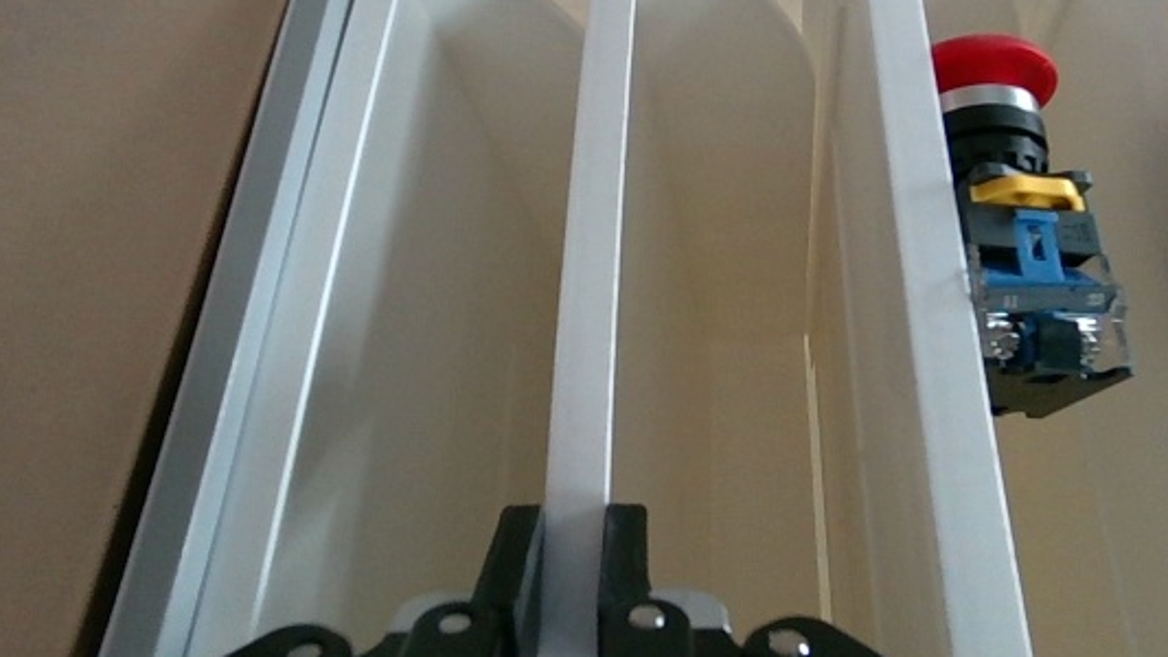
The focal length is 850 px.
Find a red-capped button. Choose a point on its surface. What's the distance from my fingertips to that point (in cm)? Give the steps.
Where the fingertips would meet: at (573, 556), depth ≈ 16.4 cm
Red-capped button: at (1015, 226), depth ≈ 16.6 cm
Ahead = object depth - fingertip depth = 16.6 - 16.4 = 0.2 cm
Right of the fingertips ≈ 8.6 cm
Down from the fingertips ≈ -6.4 cm
Distance = sqrt(ahead^2 + right^2 + down^2) = sqrt(0.2^2 + 8.6^2 + (-6.4)^2) = 10.7 cm
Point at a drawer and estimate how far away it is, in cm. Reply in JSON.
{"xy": [584, 248], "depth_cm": 17.6}
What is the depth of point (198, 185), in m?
0.185
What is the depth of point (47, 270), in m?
0.145
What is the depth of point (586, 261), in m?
0.174
